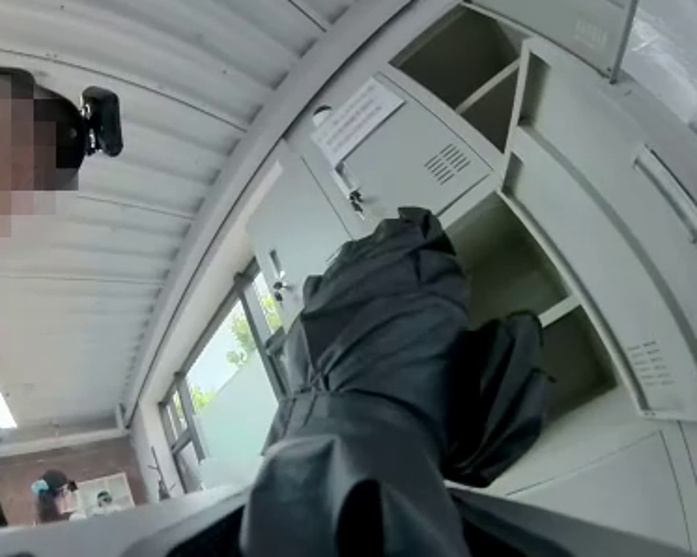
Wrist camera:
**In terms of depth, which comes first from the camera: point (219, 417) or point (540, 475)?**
Point (540, 475) sits closer.

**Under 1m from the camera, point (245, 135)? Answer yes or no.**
no

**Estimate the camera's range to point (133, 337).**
Approximately 2.38m.

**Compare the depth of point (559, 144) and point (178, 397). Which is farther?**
The farther one is point (178, 397).

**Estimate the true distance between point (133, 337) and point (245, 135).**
Straight line: 2.15m.

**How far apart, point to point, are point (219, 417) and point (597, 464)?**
I'd say 2.70m.

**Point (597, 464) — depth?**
Around 0.27m.

